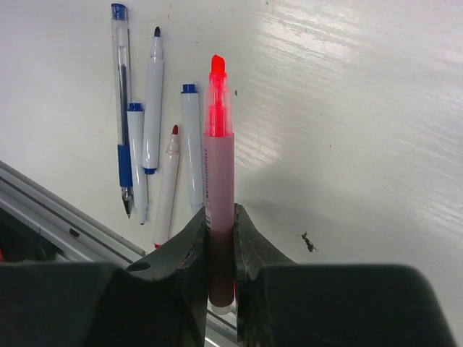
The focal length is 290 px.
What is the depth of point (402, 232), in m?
0.139
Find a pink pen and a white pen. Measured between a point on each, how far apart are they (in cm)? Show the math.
Pink pen: pixel (219, 136), depth ≈ 9.9 cm
White pen: pixel (152, 131), depth ≈ 17.7 cm
Offset in the image plane ≈ 4.7 cm
Depth offset = 17.7 - 9.9 = 7.8 cm
Total distance = √(offset in the image plane² + depth offset²) = √(4.7² + 7.8²) = 9.1 cm
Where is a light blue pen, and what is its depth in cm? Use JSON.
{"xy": [119, 23], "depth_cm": 16.8}
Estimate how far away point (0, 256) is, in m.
0.290
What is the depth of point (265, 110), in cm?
15.1
